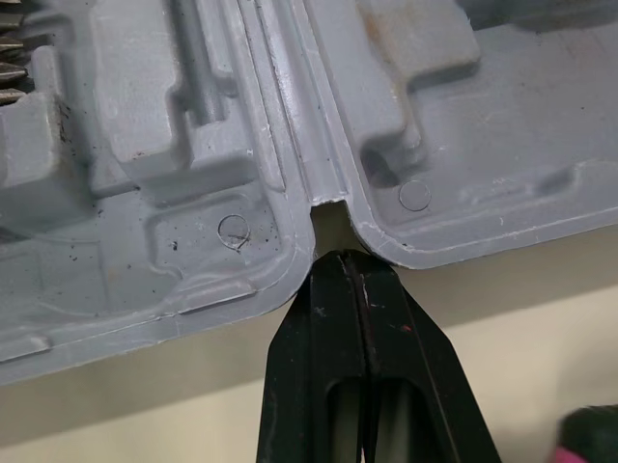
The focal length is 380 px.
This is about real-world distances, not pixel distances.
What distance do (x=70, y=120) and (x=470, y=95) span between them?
11.2 centimetres

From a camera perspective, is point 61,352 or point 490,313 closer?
point 61,352

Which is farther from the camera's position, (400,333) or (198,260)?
(198,260)

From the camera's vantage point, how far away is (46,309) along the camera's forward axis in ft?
0.322

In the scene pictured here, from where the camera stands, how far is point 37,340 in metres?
0.078

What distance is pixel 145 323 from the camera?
7.6cm

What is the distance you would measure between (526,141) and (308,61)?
0.065m

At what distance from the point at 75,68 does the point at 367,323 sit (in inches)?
4.36

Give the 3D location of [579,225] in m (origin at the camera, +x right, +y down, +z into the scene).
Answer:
(0.056, -0.002, 0.078)

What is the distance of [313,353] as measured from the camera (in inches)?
2.36

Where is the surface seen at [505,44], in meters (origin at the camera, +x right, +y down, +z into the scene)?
(0.057, -0.056, 0.110)

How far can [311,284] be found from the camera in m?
0.075

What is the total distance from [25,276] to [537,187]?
139 millimetres

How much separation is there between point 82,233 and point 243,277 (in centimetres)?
5.6

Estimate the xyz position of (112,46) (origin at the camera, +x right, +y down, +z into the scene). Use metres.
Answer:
(-0.050, -0.047, 0.095)

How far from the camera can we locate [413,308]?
0.069 m

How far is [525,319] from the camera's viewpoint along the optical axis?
0.326ft

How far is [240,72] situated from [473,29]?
7.1 centimetres

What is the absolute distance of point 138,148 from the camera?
8.9 centimetres

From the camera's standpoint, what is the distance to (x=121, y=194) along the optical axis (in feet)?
0.346

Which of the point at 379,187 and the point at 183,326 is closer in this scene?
the point at 183,326
